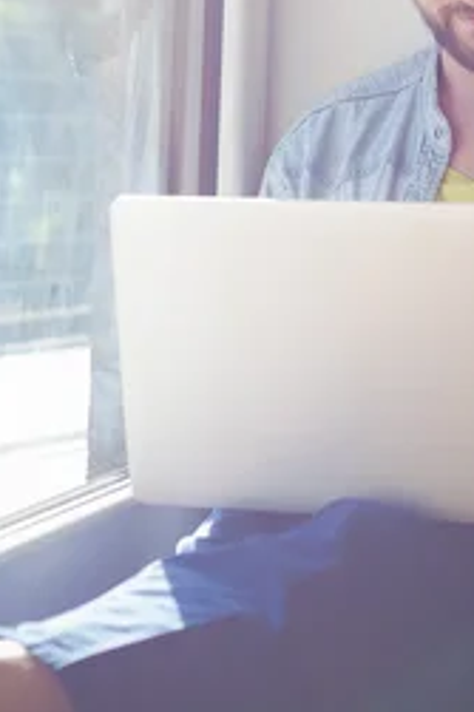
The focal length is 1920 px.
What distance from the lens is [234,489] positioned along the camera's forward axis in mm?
1872

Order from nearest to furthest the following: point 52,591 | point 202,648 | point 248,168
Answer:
point 202,648 < point 52,591 < point 248,168

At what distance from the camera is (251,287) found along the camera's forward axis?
176 cm

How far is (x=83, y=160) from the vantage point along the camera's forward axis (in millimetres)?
2546

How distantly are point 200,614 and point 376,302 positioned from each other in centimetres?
31

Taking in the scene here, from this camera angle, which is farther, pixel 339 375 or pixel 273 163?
pixel 273 163

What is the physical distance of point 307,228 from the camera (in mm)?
1719

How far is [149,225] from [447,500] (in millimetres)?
374

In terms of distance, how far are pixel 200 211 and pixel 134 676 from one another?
0.43 m

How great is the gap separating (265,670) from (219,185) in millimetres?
1241

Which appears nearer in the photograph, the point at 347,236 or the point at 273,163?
the point at 347,236

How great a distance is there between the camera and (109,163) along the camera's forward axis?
261 centimetres

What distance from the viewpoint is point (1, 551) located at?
2.25 metres

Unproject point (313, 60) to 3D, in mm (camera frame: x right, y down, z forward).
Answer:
(113, -436, 2820)

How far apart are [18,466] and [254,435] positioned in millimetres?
674

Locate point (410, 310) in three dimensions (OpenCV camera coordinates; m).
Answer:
(0.15, -0.04, 1.70)

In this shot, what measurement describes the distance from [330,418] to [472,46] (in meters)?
0.77

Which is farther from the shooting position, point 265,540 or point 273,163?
point 273,163

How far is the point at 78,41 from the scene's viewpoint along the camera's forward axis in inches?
98.6

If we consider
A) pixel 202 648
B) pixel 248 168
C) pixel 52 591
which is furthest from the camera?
pixel 248 168

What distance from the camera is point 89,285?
2.58m

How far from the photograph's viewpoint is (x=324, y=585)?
171 cm

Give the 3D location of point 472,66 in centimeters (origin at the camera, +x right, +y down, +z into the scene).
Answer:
(30, -36, 238)
